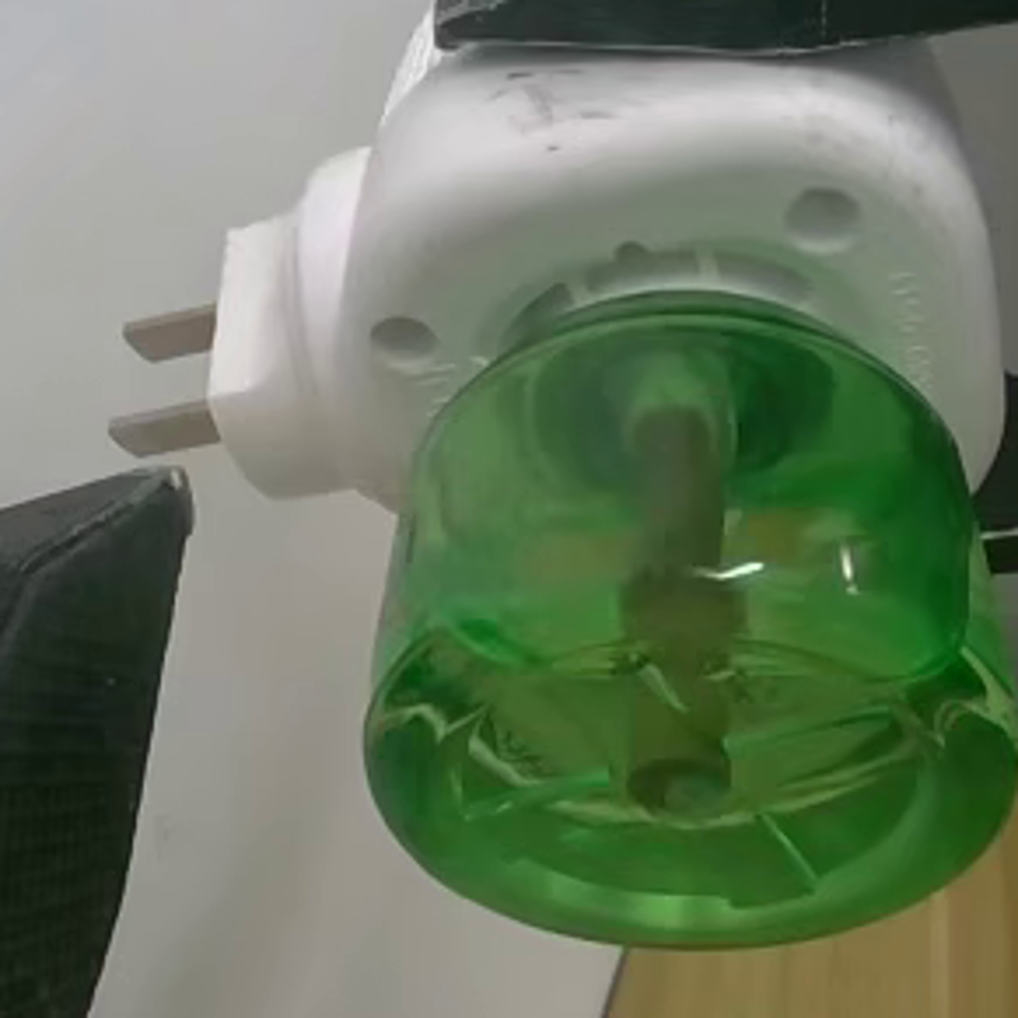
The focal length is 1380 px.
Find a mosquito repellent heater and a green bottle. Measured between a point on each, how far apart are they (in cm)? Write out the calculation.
Mosquito repellent heater: at (655, 204), depth ≈ 9.5 cm
Green bottle: at (676, 610), depth ≈ 8.6 cm
Difference in the image plane ≈ 2.6 cm
Depth difference = 9.5 − 8.6 = 0.9 cm
Straight-line distance = √(difference in the image plane² + depth difference²) = √(2.6² + 0.9²) = 2.8 cm
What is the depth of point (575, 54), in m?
0.103
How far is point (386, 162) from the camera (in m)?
0.102
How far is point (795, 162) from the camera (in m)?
0.092
